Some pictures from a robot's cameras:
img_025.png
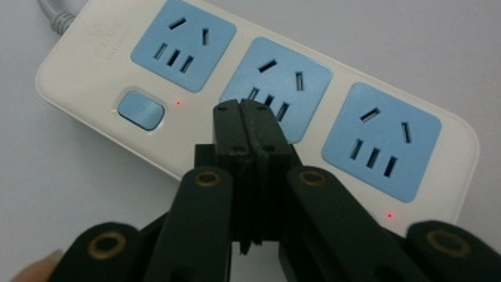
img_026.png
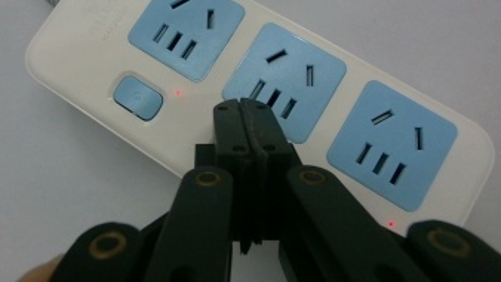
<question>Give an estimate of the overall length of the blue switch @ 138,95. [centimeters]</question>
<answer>approximately 1.8 cm</answer>
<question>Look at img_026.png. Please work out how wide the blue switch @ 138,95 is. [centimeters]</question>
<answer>approximately 1.1 cm</answer>
